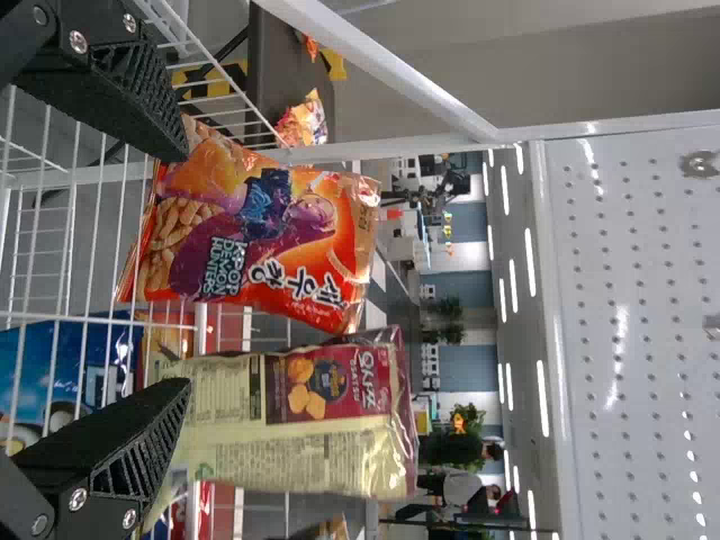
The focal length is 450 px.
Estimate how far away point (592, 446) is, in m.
0.37
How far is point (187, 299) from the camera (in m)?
0.38
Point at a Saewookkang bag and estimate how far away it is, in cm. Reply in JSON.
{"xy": [249, 231], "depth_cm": 38.2}
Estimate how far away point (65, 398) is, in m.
0.39
